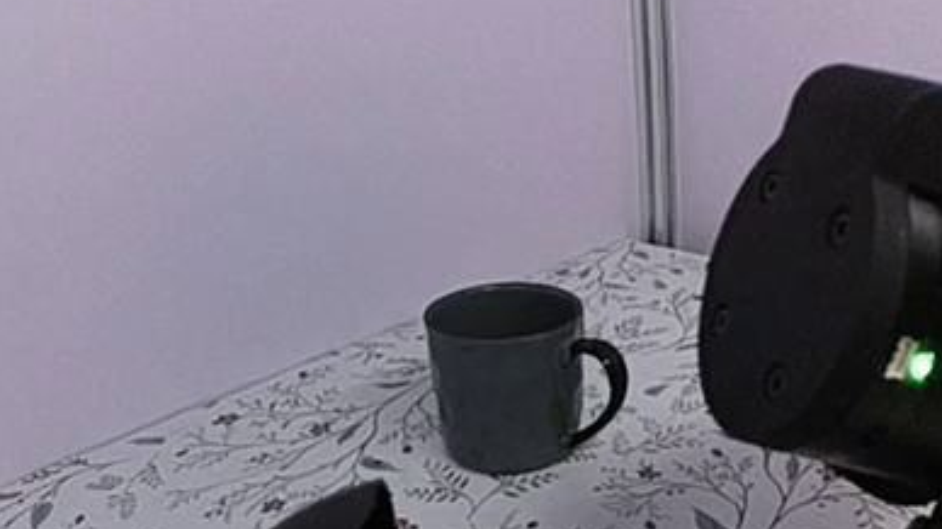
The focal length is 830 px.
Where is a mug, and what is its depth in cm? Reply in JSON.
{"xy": [506, 345], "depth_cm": 42.6}
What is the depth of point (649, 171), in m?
0.856
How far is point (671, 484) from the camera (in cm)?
44.8
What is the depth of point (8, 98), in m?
0.442
